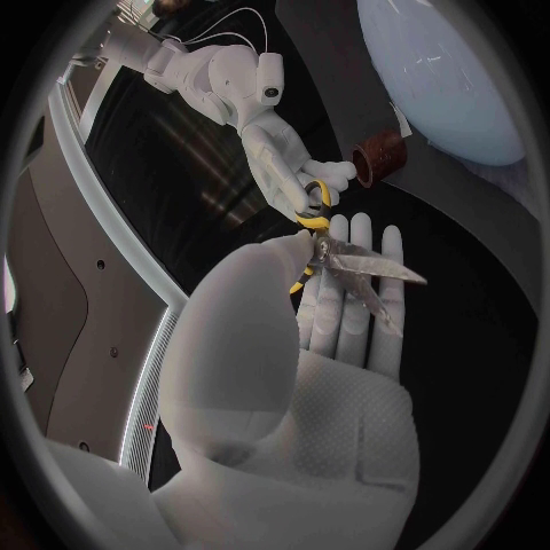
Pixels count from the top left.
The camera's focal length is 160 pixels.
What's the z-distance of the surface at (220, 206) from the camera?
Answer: 1148 mm.
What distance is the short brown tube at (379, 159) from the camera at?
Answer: 237 mm.
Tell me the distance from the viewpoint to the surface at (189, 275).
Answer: 1437 mm.
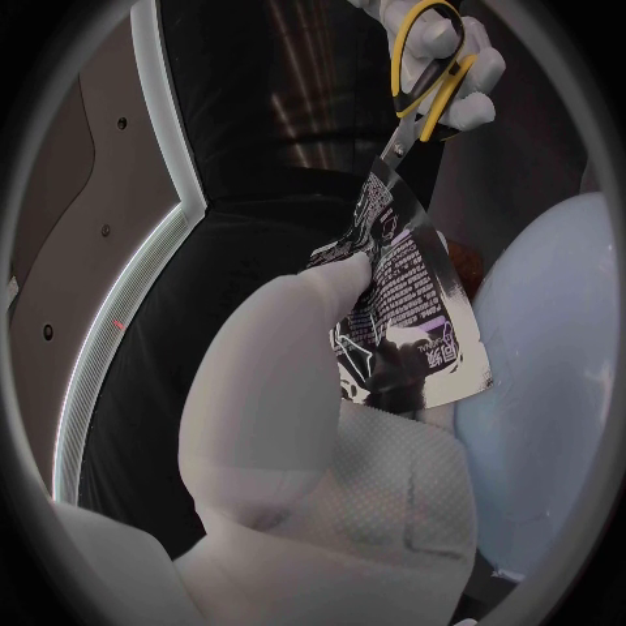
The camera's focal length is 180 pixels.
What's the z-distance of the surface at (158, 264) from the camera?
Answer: 1064 mm.
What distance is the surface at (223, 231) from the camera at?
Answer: 1132 mm.
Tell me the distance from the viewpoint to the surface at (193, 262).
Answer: 1050 mm.
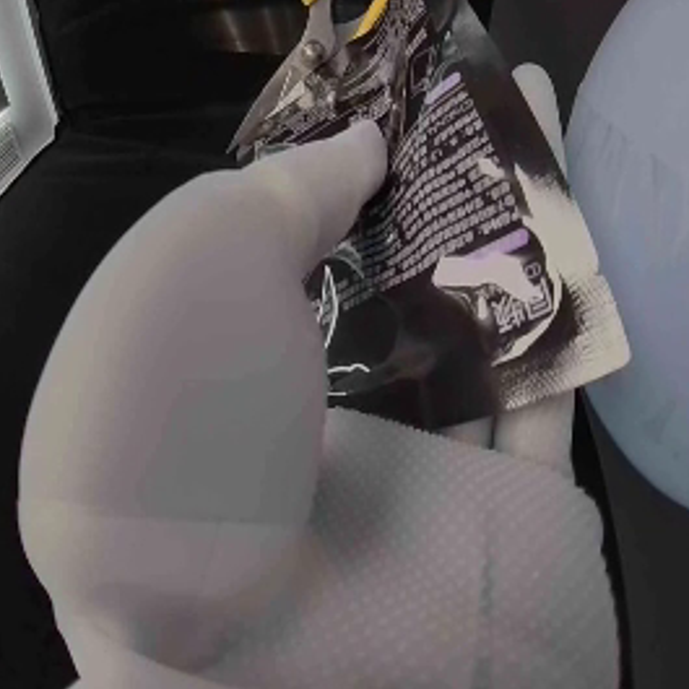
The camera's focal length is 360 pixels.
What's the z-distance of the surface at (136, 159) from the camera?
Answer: 1010 mm.
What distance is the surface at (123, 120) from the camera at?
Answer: 1091 mm.
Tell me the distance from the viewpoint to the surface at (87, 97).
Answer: 1060 mm.
